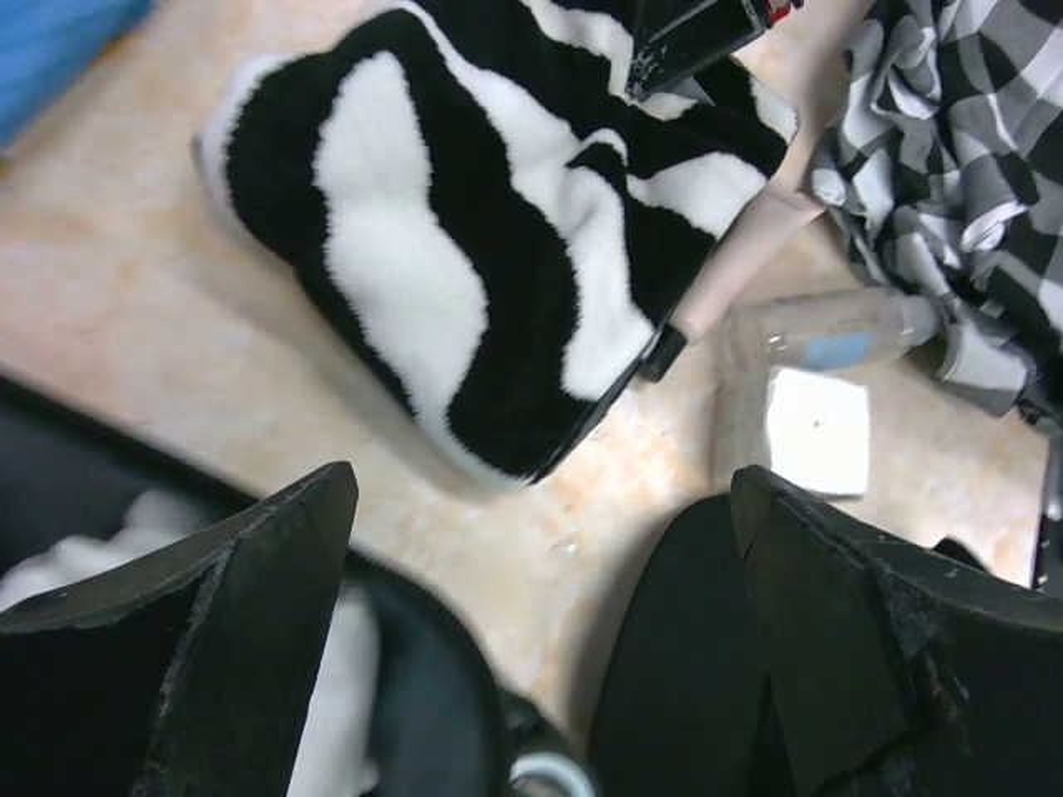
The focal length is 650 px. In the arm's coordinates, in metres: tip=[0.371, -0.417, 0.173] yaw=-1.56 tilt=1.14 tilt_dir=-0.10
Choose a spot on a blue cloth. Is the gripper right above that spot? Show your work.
Blue cloth: at (50, 37)
Where the gripper would land: (475, 525)
Offset right in the picture ≈ -0.178 m
Offset up in the picture ≈ 0.183 m
Picture right, in the arm's axes = (cos(yaw), sin(yaw)) = (cos(-1.56), sin(-1.56)) = (0.011, -1.000)
Picture up, in the arm's axes = (-sin(yaw), cos(yaw)) = (1.000, 0.011)
Move = offset right × picture right + offset up × picture up = -0.178 × (0.011, -1.000) + 0.183 × (1.000, 0.011) = (0.181, 0.180) m
New position = tip + move = (0.371, -0.417) + (0.181, 0.180) = (0.552, -0.237) m
Length of the move = √(0.181² + 0.180²) = 0.255 m
Lined up (within 0.02 m)? 0.255 ≥ 0.02, so no
